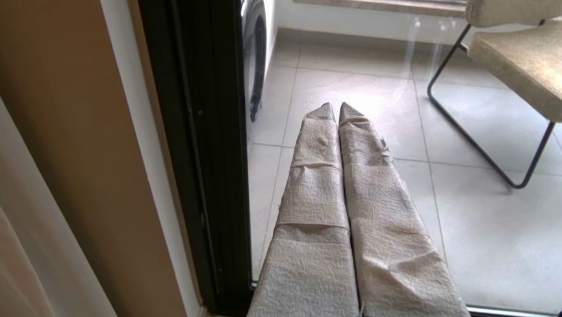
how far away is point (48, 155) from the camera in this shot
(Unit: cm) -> Depth: 66.5 cm.
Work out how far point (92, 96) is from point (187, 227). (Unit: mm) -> Approximately 409 mm.
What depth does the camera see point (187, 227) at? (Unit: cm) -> Around 90.9 cm.
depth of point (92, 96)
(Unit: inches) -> I'd estimate 22.6 in.
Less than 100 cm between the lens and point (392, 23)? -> No
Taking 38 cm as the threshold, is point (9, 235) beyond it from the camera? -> Yes
